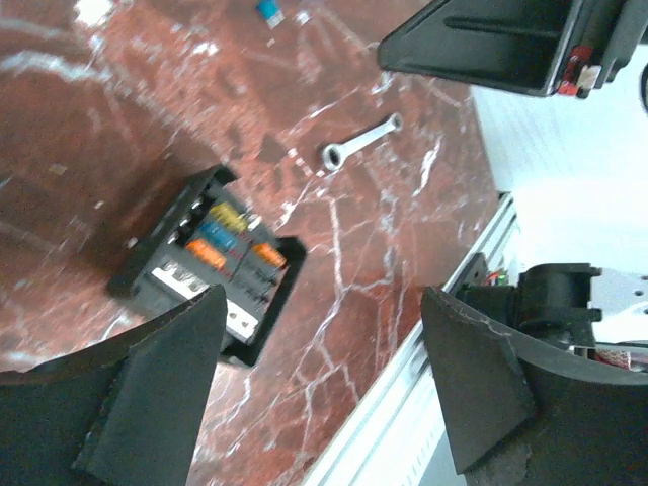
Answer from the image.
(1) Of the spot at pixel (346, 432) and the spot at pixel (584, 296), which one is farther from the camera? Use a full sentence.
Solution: Of the pair the spot at pixel (584, 296) and the spot at pixel (346, 432), the one farther out is the spot at pixel (584, 296).
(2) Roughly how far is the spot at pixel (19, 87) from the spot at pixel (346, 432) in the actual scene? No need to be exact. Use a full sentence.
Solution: Measured point to point, the spot at pixel (19, 87) and the spot at pixel (346, 432) are 310 mm apart.
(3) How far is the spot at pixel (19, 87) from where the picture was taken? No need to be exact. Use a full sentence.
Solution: The distance from the camera to the spot at pixel (19, 87) comes out to 177 mm.
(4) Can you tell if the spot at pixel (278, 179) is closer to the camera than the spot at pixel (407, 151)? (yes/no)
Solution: Yes
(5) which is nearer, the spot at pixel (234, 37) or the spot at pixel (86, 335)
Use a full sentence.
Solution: Of the spot at pixel (234, 37) and the spot at pixel (86, 335), nearest the camera position is the spot at pixel (86, 335).
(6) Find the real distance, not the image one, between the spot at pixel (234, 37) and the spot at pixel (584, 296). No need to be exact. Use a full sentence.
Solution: As the crow flies, the spot at pixel (234, 37) to the spot at pixel (584, 296) is 380 mm.
